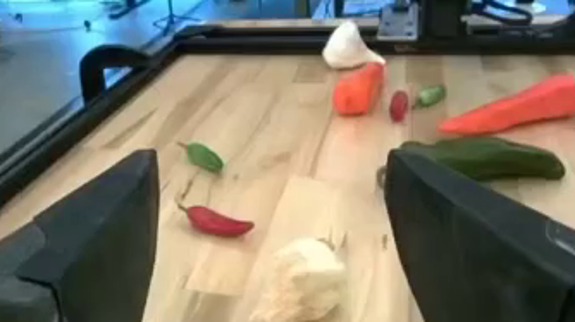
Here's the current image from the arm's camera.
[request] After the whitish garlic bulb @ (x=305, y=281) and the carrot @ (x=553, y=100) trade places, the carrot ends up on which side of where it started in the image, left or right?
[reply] Left
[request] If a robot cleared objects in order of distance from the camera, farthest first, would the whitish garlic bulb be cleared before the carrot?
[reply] No
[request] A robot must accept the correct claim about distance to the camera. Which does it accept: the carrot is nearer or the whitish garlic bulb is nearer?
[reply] The whitish garlic bulb is nearer
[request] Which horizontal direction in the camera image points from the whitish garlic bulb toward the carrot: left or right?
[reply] Right
